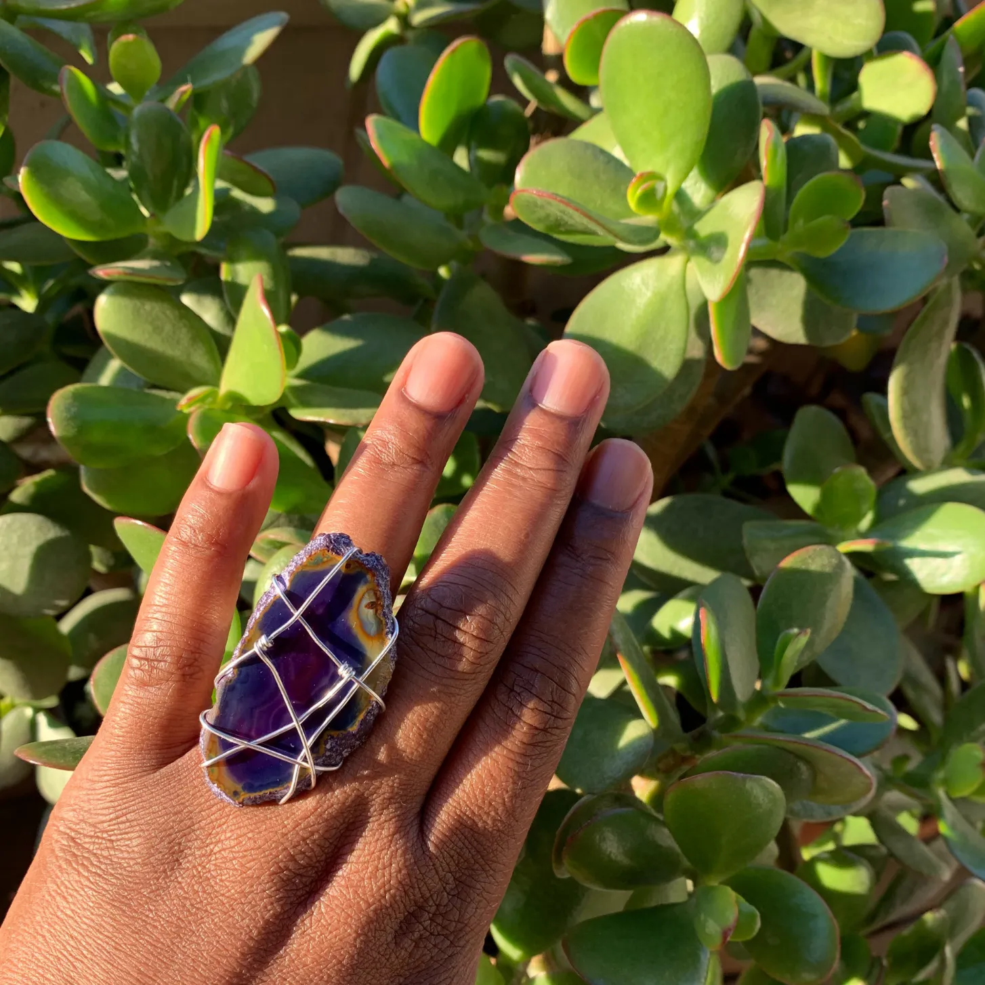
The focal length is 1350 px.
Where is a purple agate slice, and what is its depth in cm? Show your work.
Position in the image: (303, 674)
Edges: (238, 804), (366, 553)
Span in pixels = √((366 - 238)² + (804 - 553)²) = 282 px
Physical span ≈ 4.6 cm
Depth = focal length · physical span / span in pixels = 1350 · 4.6 / 282 = 22.0 cm
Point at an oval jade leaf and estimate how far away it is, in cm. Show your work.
Position in the image: (924, 380)
Edges: (914, 463), (944, 282)
Span in pixels = √((944 - 914)² + (463 - 282)²) = 183 px
Physical span ≈ 3.7 cm
Depth = focal length · physical span / span in pixels = 1350 · 3.7 / 183 = 27.3 cm
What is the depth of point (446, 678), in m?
0.231
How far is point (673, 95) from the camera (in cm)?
23.8
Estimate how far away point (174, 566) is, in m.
0.234
